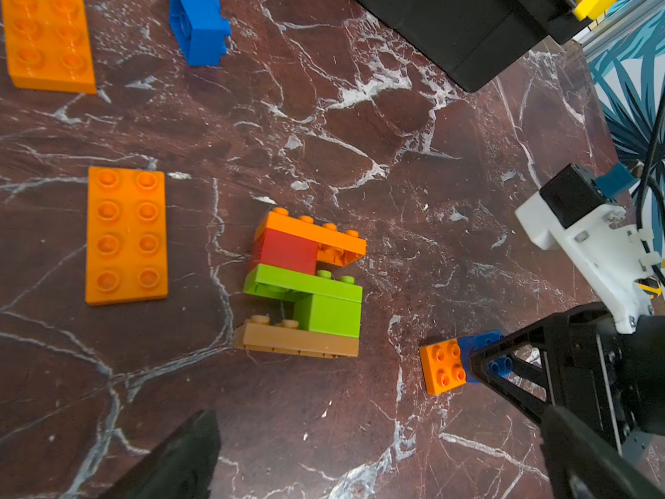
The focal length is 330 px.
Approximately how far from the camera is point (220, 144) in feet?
0.737

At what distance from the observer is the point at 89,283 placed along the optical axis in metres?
0.173

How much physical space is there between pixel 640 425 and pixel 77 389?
271 mm

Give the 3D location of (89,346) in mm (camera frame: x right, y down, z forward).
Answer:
(-111, 41, 175)

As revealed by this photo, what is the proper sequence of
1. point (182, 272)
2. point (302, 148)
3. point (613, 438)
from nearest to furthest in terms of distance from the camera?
point (613, 438) → point (182, 272) → point (302, 148)

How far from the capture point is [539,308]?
0.328 metres

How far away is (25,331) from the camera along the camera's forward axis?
167 millimetres

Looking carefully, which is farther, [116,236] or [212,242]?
[212,242]

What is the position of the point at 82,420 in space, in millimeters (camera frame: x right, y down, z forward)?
(-108, 69, 167)

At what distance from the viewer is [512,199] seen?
1.169 feet

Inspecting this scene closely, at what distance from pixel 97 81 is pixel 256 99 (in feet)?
0.289

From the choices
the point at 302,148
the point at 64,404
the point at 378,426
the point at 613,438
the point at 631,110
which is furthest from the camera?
the point at 631,110

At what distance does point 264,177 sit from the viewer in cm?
23.2

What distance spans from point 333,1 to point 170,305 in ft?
0.928

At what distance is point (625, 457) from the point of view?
0.144m

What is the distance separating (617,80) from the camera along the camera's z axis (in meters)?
0.589

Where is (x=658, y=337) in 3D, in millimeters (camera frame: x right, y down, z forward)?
(162, 41, 147)

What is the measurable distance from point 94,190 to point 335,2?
0.256m

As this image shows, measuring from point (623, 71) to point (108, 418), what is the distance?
894 millimetres

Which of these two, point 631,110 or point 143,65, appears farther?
point 631,110

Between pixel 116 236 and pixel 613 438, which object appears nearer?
pixel 613 438

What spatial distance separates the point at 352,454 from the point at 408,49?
0.348 meters

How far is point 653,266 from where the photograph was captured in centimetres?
16.1
